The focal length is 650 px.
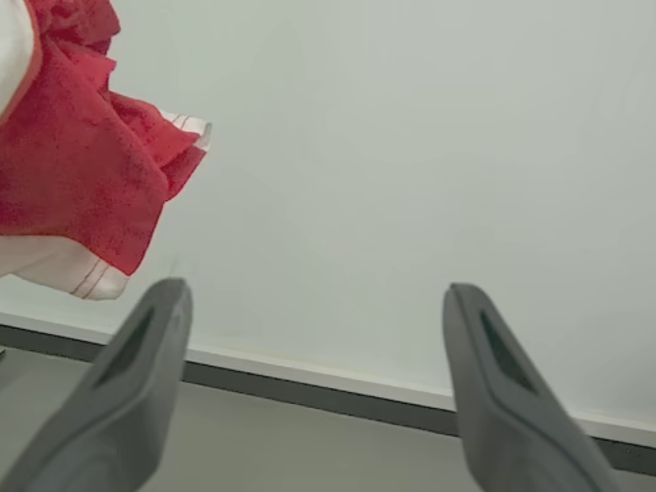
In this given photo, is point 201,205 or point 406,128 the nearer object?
point 406,128

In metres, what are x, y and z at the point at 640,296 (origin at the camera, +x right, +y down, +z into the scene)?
(0.345, 0.056, 0.708)

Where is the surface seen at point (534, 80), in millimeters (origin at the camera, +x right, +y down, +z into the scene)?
(210, -169, 659)

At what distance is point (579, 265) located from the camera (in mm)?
717

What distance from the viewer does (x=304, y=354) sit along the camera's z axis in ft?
2.910

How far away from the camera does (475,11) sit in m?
0.654

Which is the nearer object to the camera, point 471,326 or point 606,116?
point 471,326

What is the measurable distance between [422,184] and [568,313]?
0.226 metres

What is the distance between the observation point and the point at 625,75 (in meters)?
0.630

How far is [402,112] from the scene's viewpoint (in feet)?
2.348

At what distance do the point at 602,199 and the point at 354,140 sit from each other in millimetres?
279

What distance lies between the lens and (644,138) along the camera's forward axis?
2.122 ft

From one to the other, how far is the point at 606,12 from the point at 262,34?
1.191 feet

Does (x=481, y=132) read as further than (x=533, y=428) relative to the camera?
Yes

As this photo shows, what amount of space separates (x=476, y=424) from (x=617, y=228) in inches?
26.36

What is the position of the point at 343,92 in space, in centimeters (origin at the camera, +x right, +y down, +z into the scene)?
(1.6, -17.3, 73.0)

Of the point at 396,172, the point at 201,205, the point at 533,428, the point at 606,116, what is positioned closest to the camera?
the point at 533,428

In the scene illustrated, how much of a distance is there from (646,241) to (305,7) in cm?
44.7

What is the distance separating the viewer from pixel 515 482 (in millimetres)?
77

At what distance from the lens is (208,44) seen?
759mm

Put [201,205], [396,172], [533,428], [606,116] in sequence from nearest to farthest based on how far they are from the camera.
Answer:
[533,428]
[606,116]
[396,172]
[201,205]

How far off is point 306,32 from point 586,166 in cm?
33.6

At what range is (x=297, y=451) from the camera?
0.836 m
